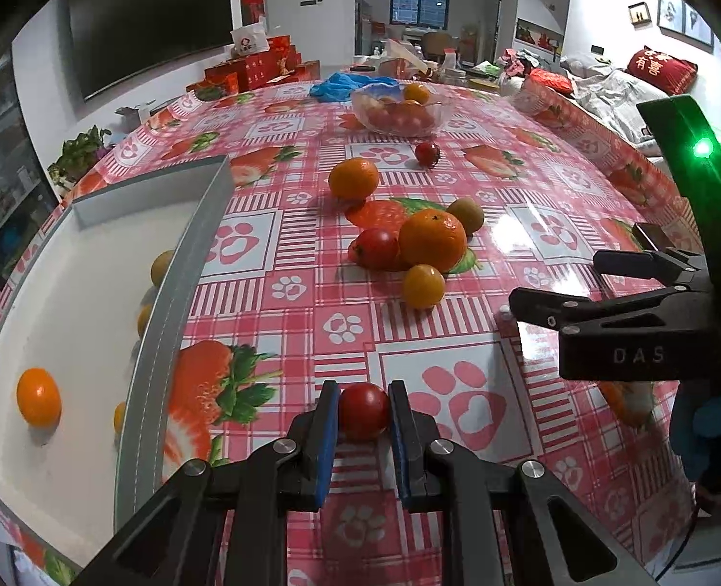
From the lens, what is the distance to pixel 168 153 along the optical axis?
33.2 centimetres

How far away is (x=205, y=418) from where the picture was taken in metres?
0.12

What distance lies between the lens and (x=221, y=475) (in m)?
0.06

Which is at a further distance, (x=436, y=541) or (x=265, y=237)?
(x=265, y=237)

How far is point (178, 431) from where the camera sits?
11.2cm

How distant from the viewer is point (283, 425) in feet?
0.39

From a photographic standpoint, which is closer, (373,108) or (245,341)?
(245,341)

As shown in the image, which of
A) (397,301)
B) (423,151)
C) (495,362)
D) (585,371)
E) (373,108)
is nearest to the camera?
(585,371)

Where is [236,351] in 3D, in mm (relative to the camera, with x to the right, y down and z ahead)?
(-64, 29, 141)

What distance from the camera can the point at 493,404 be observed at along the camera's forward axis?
0.405 feet

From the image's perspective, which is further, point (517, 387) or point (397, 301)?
point (397, 301)

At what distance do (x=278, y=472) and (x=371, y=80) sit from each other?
0.59 m

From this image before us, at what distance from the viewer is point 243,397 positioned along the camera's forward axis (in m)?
0.13

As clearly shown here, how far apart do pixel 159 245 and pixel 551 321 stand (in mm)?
261

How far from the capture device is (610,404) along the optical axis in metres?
0.12

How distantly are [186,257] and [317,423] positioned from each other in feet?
0.41

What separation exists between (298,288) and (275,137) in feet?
0.83

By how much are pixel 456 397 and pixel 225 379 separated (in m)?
0.11

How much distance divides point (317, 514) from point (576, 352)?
11.7cm

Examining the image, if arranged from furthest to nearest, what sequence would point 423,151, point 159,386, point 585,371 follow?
point 423,151 > point 159,386 > point 585,371

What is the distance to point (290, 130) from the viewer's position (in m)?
0.33

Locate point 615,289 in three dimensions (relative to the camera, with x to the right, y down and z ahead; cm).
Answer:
(19.9, -0.7, 17.1)

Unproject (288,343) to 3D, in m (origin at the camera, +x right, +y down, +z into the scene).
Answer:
(-0.036, 0.025, 0.145)
